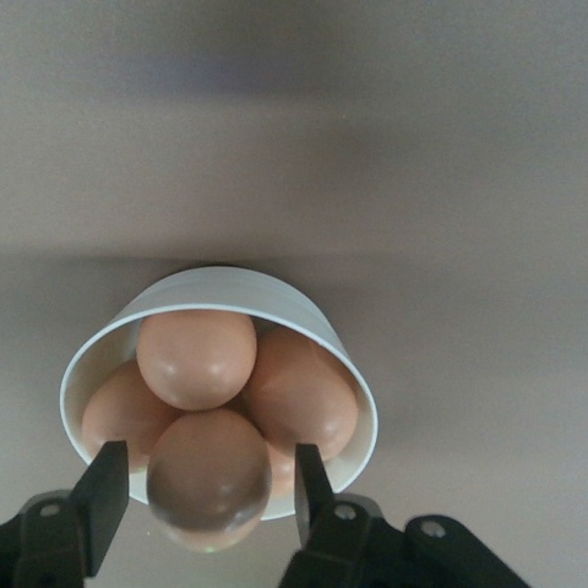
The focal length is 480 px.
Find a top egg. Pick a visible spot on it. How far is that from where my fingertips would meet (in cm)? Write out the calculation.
Where the fingertips would meet: at (214, 468), depth ≈ 16.4 cm
Top egg: at (208, 472), depth ≈ 14.7 cm
Ahead = object depth − fingertip depth = 14.7 − 16.4 = -1.7 cm
Right of the fingertips ≈ -0.1 cm
Down from the fingertips ≈ -0.5 cm
Total distance = √(ahead² + right² + down²) = √((-1.7)² + (-0.1)² + (-0.5)²) = 1.8 cm
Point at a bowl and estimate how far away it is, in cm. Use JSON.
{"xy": [219, 277], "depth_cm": 17.1}
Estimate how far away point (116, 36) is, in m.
0.15
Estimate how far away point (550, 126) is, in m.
0.15
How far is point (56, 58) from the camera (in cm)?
15.1
